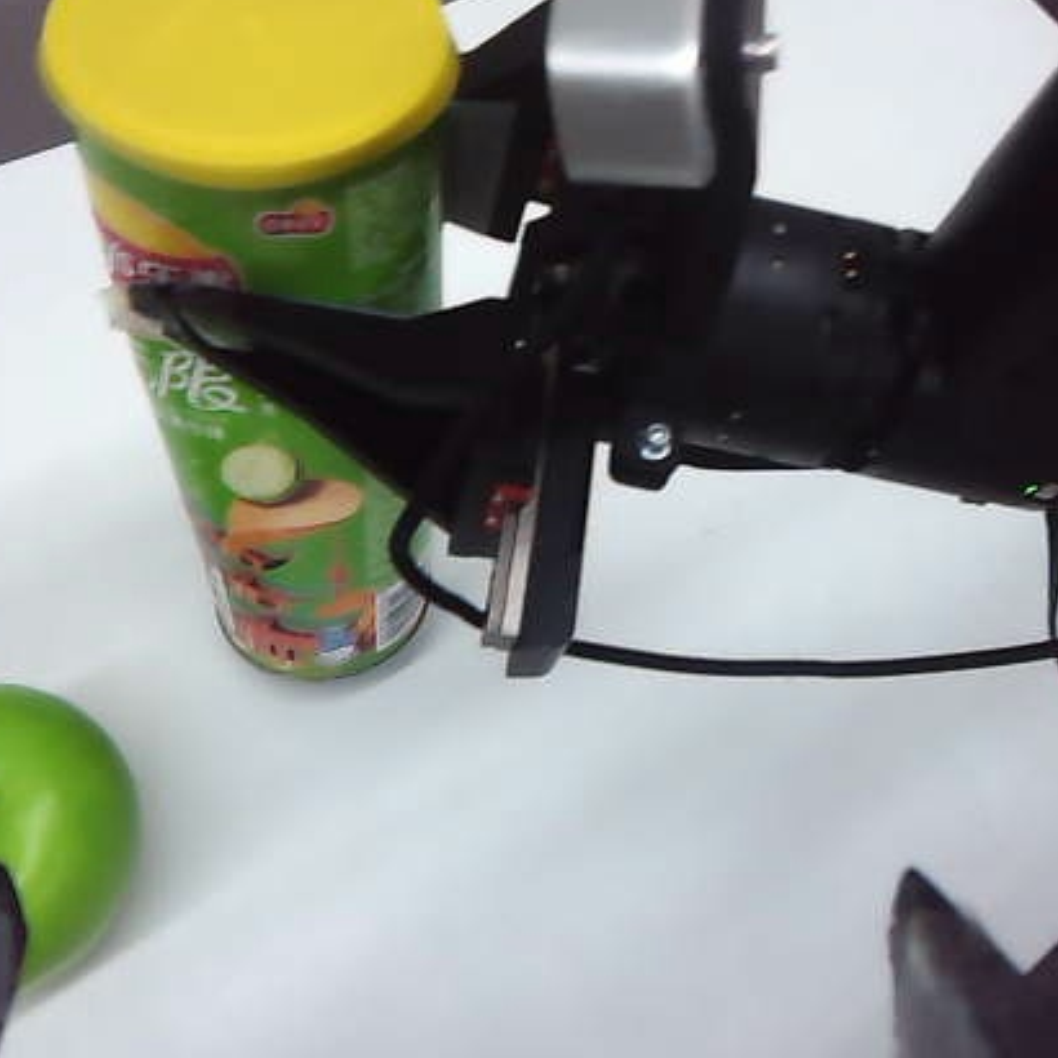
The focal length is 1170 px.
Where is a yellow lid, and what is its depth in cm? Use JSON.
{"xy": [236, 58], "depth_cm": 20.1}
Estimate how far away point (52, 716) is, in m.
0.30
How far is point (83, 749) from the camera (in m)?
0.30
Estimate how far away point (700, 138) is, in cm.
17.2
